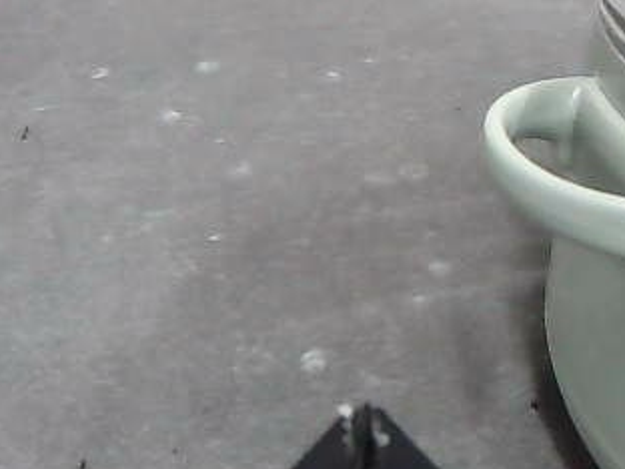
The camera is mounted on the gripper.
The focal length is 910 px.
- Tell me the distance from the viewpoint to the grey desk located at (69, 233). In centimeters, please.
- 41.2 centimeters
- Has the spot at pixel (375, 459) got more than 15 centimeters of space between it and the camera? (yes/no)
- no
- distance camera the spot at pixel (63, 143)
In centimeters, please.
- 49.1 centimeters
